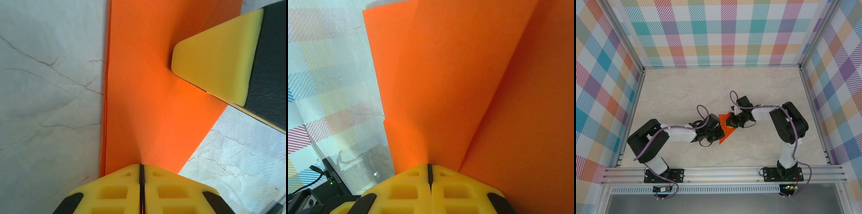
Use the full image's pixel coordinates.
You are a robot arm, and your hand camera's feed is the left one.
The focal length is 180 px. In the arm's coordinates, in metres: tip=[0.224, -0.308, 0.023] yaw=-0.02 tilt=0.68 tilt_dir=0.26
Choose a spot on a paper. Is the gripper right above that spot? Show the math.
Paper: pixel (147, 89)
Spot straight below the gripper: (135, 168)
Offset right in the picture ≈ 0.007 m
Offset up in the picture ≈ 0.044 m
Picture right, in the arm's axes = (cos(yaw), sin(yaw)) = (cos(-0.02), sin(-0.02)) = (1.000, -0.020)
Picture up, in the arm's axes = (-sin(yaw), cos(yaw)) = (0.020, 1.000)
Move = offset right × picture right + offset up × picture up = 0.007 × (1.000, -0.020) + 0.044 × (0.020, 1.000) = (0.008, 0.044) m
Goal = tip + move = (0.224, -0.308) + (0.008, 0.044) = (0.232, -0.264) m
Length of the move = √(0.008² + 0.044²) = 0.045 m
Lined up (within 0.02 m)? 0.045 ≥ 0.02, so no
